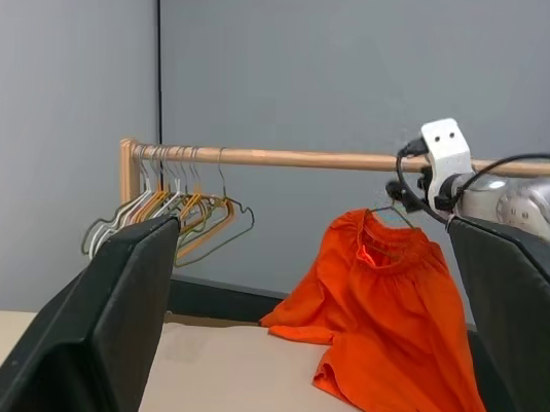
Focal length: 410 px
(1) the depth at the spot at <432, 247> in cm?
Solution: Roughly 61.5 cm.
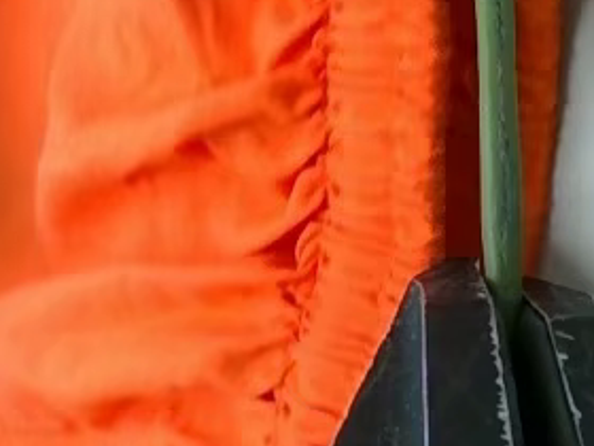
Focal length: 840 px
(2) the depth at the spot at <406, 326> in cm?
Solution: Roughly 7.5 cm.
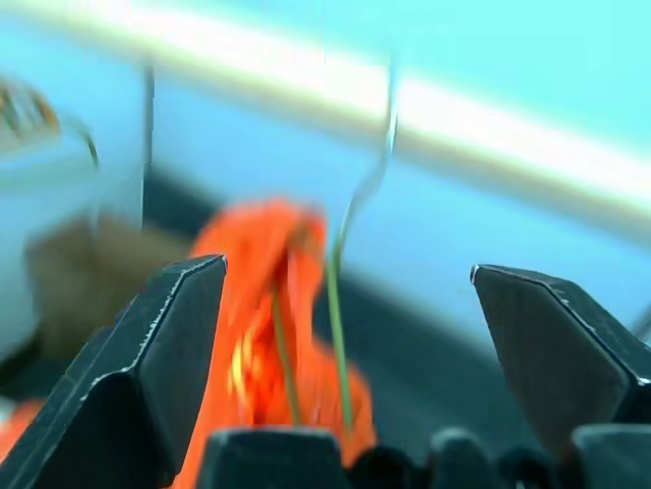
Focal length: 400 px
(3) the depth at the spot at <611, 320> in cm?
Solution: Roughly 7.0 cm.
